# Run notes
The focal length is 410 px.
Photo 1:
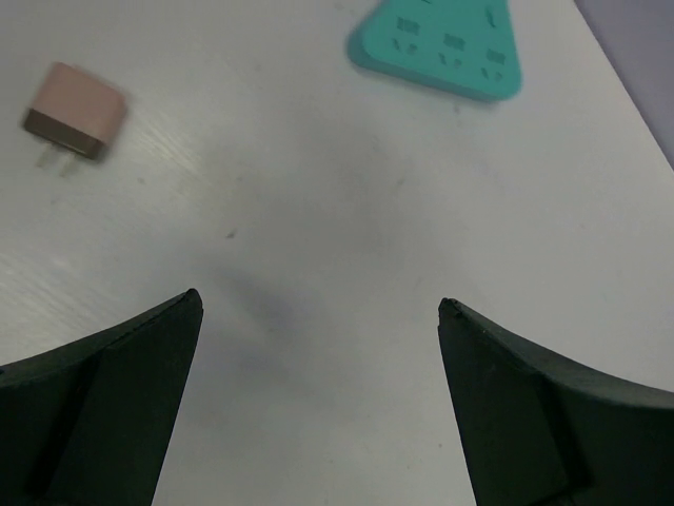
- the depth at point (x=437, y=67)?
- about 31.5 cm
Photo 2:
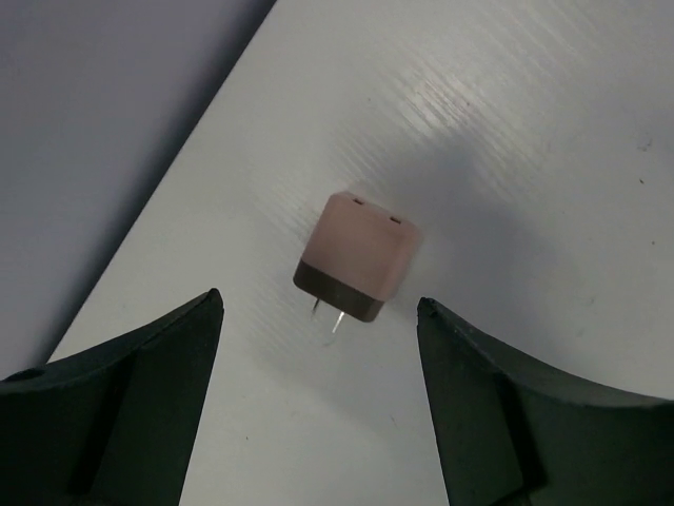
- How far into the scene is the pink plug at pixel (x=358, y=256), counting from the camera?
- about 17.2 cm
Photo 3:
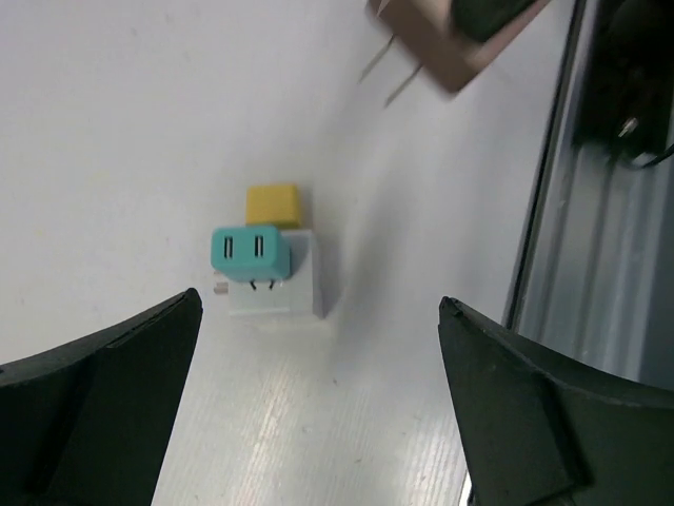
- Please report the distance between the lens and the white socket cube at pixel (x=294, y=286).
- about 27.6 cm
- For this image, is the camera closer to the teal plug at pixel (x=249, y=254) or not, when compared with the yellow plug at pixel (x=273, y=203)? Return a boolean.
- true
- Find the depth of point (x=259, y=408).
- about 31.7 cm
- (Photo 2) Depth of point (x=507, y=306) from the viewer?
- about 18.7 cm
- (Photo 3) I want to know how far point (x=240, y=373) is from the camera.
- about 32.4 cm
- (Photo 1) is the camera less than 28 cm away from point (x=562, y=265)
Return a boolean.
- false
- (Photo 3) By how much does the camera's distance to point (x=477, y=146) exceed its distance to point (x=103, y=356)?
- about 26.3 cm
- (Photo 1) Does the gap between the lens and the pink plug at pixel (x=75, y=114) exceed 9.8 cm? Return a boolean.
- true
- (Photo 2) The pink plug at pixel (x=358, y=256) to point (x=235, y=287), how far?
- about 8.2 cm
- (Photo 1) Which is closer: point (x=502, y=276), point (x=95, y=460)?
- point (x=95, y=460)
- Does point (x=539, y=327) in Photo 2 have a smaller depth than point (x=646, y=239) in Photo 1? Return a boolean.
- true
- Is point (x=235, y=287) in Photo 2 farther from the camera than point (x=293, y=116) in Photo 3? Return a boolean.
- false
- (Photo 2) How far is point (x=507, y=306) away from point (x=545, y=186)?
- about 5.5 cm
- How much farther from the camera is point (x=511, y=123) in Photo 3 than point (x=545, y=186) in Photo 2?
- 18.2 cm
